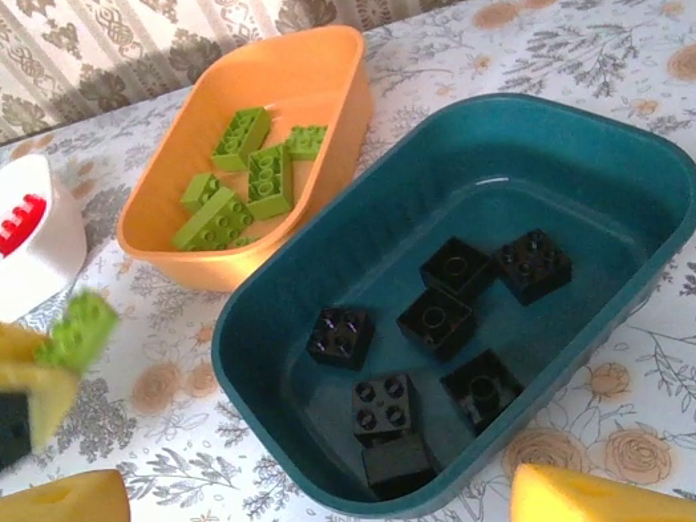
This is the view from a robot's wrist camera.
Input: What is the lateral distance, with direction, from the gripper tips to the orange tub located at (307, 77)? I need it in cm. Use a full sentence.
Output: Taken left-right from the claw, the orange tub located at (307, 77) is located 0.3 centimetres left.
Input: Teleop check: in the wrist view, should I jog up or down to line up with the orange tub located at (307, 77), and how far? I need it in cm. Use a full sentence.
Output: For the arm to point straight at the orange tub located at (307, 77), its up/down shift in the gripper's own frame is 5.4 centimetres up.
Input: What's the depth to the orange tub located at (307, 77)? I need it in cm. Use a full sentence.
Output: The orange tub located at (307, 77) lies at roughly 47.4 centimetres from the camera.
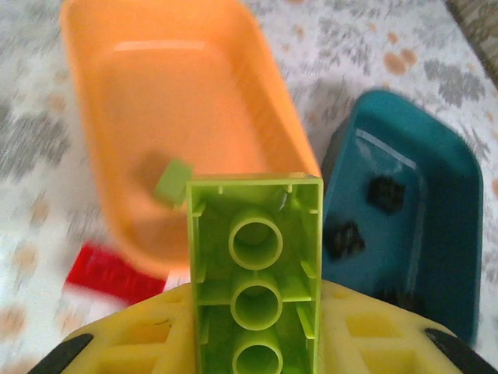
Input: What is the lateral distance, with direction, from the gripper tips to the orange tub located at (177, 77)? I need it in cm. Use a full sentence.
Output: Taken left-right from the claw, the orange tub located at (177, 77) is located 7.8 centimetres left.
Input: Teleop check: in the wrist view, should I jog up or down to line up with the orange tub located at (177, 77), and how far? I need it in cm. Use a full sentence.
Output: For the arm to point straight at the orange tub located at (177, 77), its up/down shift in the gripper's own frame is 3.8 centimetres up.
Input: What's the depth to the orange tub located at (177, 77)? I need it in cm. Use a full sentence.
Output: The orange tub located at (177, 77) lies at roughly 30.5 centimetres from the camera.
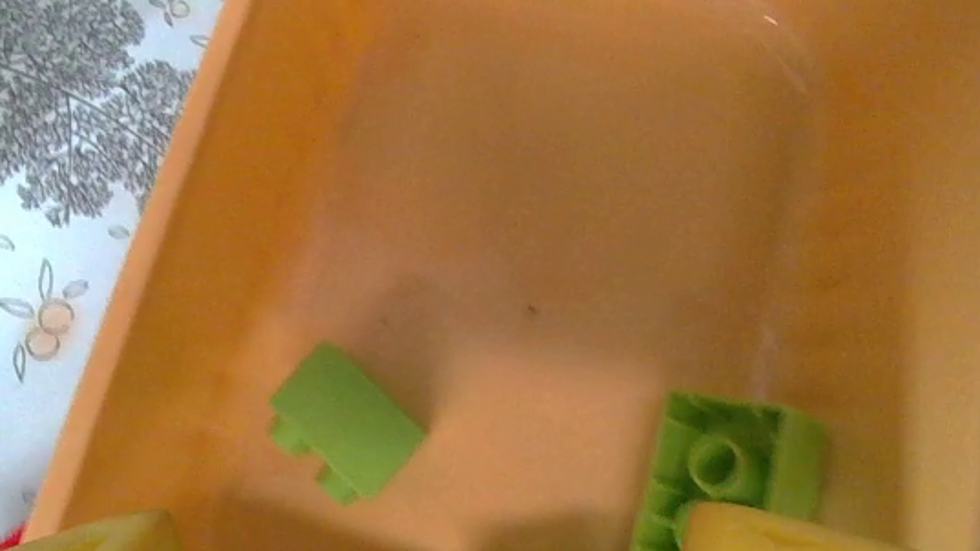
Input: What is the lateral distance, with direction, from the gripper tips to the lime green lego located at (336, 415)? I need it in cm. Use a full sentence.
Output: Taken left-right from the claw, the lime green lego located at (336, 415) is located 2.0 centimetres left.
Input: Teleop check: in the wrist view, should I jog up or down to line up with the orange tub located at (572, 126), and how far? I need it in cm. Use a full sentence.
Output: For the arm to point straight at the orange tub located at (572, 126), its up/down shift in the gripper's own frame is 2.3 centimetres up.
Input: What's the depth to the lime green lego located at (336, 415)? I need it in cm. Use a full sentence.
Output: The lime green lego located at (336, 415) lies at roughly 15.7 centimetres from the camera.
